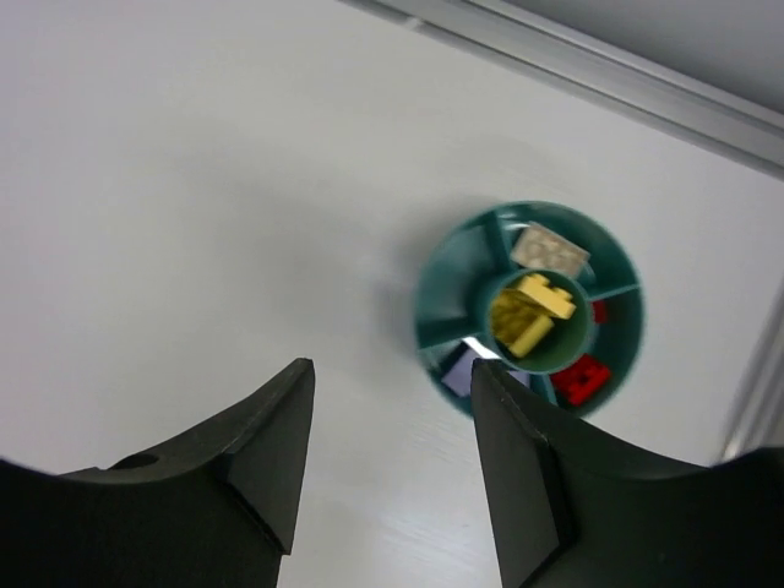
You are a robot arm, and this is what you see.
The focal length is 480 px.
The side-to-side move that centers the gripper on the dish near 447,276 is 1.6 in right.
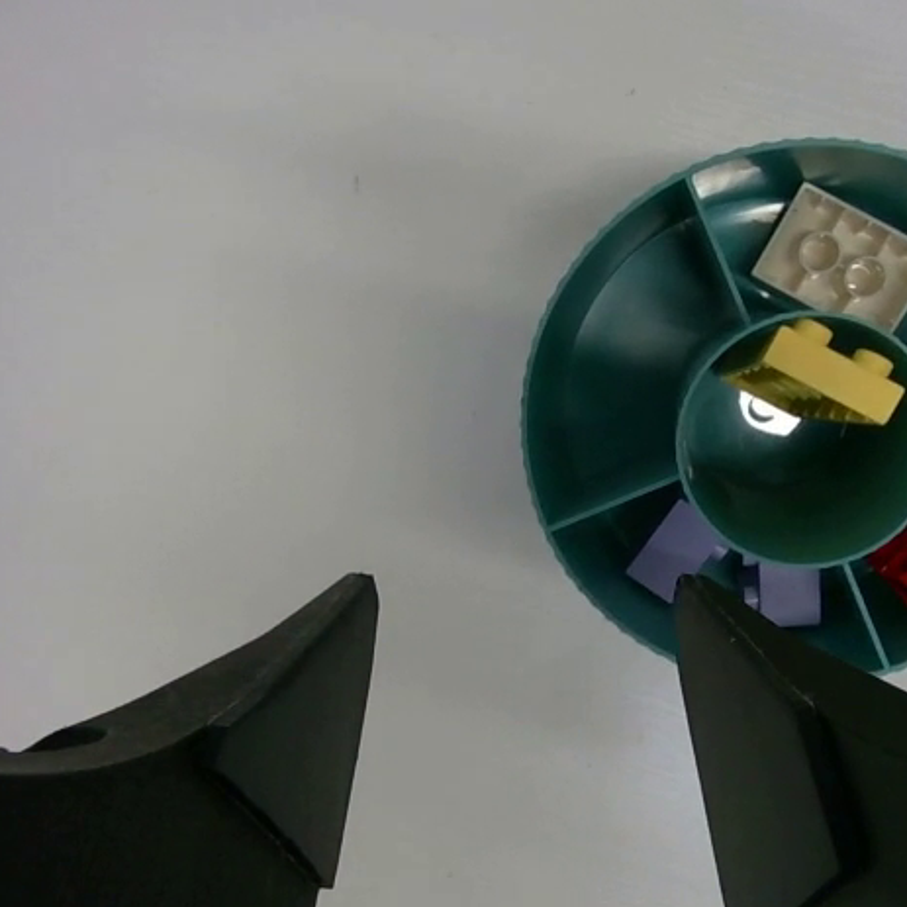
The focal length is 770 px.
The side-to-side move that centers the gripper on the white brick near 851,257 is 4.0 in right.
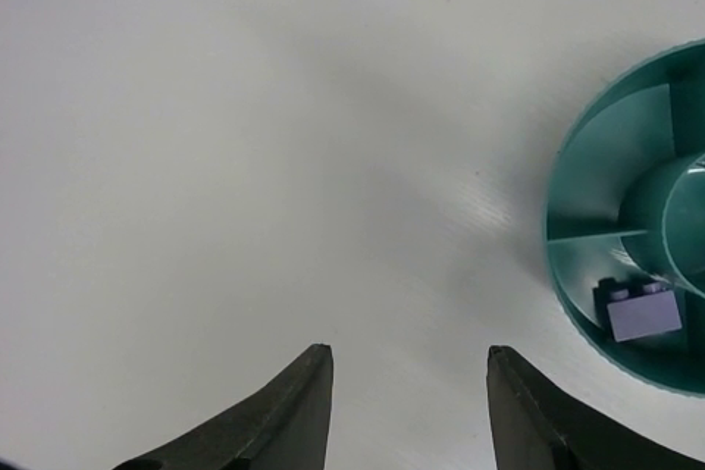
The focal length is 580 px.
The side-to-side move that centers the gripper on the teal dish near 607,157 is 4.1 in right.
